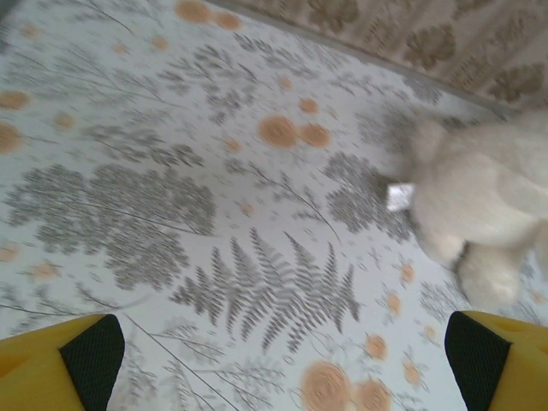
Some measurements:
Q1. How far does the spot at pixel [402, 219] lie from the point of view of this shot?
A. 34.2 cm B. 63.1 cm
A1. A

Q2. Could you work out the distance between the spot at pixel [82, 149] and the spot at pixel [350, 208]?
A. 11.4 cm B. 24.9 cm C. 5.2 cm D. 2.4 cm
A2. B

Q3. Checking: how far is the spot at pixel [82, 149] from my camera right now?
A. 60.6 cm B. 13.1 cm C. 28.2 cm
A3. C

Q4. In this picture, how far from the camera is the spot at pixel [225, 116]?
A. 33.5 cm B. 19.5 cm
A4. A

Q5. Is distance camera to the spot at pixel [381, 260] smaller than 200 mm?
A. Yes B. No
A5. B

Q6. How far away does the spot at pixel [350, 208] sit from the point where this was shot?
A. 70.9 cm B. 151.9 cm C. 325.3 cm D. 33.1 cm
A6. D

